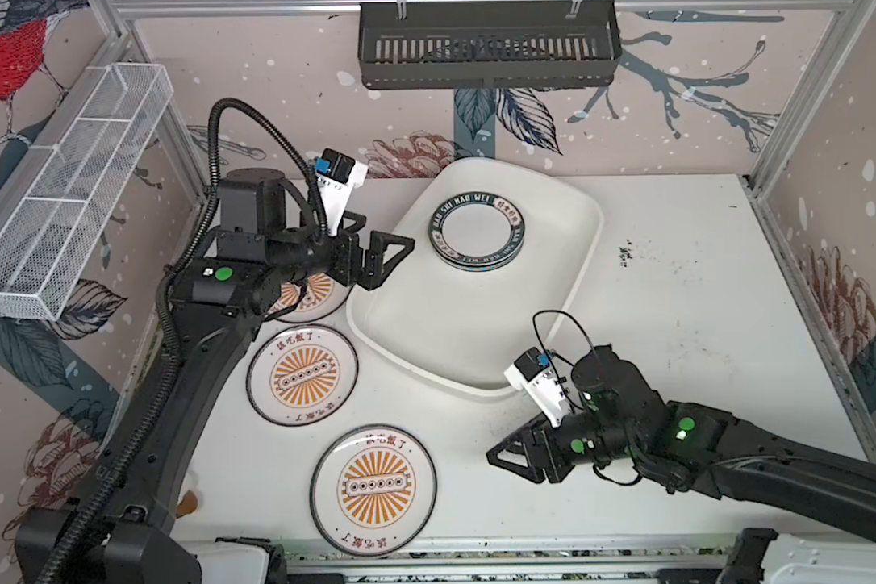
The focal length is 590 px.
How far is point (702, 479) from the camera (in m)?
0.567
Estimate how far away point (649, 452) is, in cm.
61.5
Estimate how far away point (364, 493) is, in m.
0.837
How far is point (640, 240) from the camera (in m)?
1.135
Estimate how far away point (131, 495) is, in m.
0.411
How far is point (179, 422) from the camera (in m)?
0.454
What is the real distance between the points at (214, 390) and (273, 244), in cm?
17.4
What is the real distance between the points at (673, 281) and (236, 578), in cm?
83.9
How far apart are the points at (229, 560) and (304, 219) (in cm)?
36.5
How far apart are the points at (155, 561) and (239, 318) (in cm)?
19.2
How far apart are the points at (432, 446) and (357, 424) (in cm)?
12.1
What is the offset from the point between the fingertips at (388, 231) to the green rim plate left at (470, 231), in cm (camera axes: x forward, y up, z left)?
36.6, 0.2, -11.9
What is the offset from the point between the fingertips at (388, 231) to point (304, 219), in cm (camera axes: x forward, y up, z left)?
-4.8, 1.4, 9.6
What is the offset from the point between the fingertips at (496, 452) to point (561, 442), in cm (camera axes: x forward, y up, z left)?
-7.5, 3.9, -7.0
